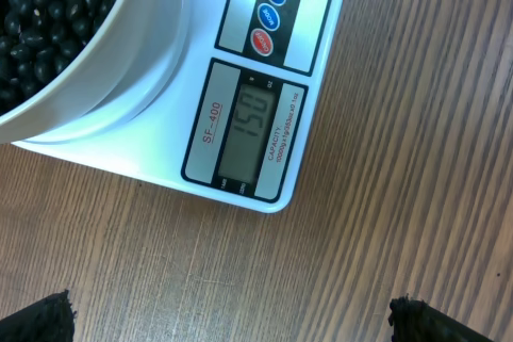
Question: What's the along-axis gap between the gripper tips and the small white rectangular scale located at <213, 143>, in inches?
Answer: 4.3 inches

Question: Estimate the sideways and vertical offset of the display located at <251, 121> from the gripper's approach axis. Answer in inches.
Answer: 0.2 inches right, 0.9 inches up

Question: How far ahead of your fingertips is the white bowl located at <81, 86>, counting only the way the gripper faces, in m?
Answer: 0.048 metres

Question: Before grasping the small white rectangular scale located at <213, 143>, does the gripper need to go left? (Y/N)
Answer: Y

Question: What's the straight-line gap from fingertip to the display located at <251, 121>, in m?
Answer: 0.118 metres

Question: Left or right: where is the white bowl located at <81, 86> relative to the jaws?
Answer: left

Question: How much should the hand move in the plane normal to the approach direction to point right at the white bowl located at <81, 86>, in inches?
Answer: 2.1 inches left, 2.1 inches up

